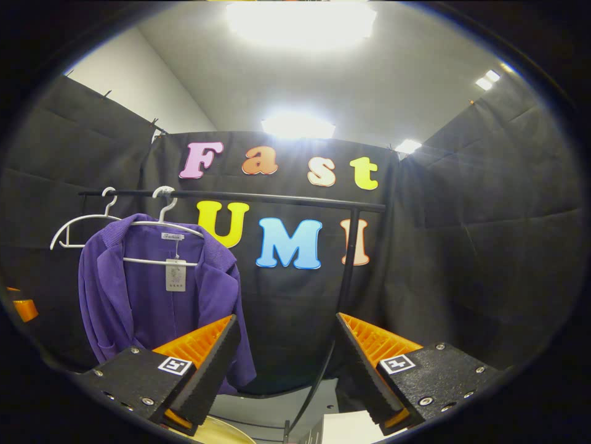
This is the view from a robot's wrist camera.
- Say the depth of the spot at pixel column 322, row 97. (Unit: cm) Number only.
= 212.0
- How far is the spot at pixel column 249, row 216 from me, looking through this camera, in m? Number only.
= 1.104
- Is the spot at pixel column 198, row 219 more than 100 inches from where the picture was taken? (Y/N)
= N.
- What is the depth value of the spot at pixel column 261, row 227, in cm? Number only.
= 108.8
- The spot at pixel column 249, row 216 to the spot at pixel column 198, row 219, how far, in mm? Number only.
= 320
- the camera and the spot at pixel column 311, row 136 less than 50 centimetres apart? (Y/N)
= N.
